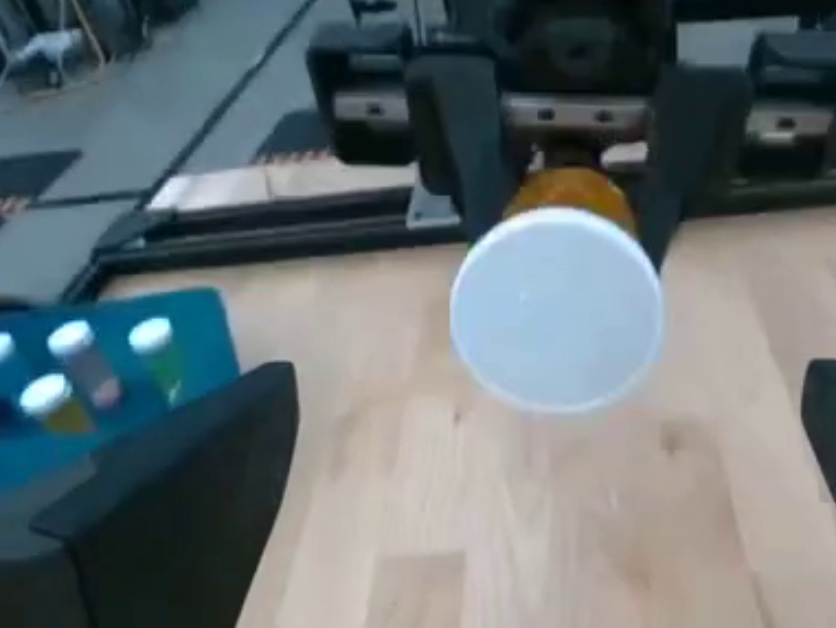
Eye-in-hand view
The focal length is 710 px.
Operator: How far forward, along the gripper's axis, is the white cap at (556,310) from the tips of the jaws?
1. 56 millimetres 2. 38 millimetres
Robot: 2.
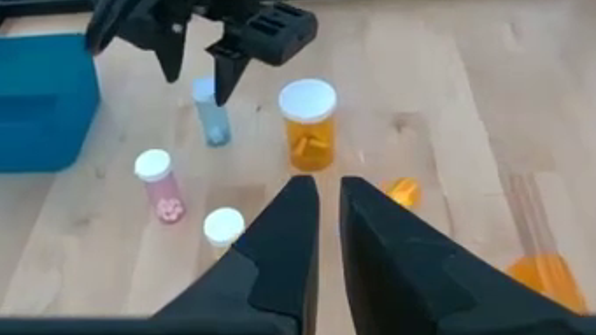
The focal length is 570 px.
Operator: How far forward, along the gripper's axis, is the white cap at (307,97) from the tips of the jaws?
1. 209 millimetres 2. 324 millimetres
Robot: 2.
